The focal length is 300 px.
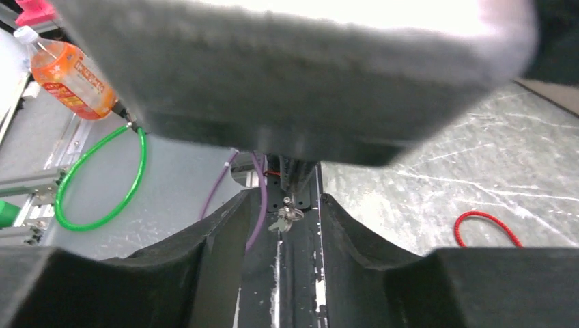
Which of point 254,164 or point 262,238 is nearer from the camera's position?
point 262,238

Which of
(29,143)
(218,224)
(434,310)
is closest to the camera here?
(434,310)

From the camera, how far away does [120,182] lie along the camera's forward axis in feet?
1.828

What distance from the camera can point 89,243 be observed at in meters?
0.502

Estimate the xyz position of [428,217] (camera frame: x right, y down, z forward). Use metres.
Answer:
(0.186, 0.077, 0.411)

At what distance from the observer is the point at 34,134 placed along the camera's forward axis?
2065 mm

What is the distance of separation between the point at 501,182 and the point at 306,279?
305 mm

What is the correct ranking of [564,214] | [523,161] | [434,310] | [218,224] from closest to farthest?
1. [434,310]
2. [218,224]
3. [564,214]
4. [523,161]

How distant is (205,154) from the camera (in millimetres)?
551

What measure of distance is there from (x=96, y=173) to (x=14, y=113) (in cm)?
247.7

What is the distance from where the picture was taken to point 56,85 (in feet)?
1.884

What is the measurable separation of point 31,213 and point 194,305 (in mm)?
702

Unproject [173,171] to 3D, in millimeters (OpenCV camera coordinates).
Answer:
(-225, 17, 545)

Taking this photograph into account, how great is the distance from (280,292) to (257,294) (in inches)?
1.22

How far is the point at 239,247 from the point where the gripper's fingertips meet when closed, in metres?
0.034

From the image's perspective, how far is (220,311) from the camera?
0.095 metres

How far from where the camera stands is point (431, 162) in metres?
0.454

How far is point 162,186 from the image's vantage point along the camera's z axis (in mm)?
533

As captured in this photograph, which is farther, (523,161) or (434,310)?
(523,161)

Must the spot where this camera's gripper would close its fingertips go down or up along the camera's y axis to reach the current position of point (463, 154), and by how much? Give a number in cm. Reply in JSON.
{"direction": "up", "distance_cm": 3.2}

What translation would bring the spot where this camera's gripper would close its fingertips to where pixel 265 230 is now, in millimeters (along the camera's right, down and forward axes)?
(-38, 83, 295)

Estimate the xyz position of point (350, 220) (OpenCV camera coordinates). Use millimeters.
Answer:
(20, 20, 104)

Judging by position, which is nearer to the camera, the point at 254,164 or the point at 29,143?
the point at 254,164

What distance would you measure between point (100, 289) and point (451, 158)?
49.0 cm

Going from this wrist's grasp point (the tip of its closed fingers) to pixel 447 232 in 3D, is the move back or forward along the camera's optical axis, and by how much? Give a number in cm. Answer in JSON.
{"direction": "forward", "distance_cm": 24.6}

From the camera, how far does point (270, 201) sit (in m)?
0.463

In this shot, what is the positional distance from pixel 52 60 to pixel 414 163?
687 millimetres
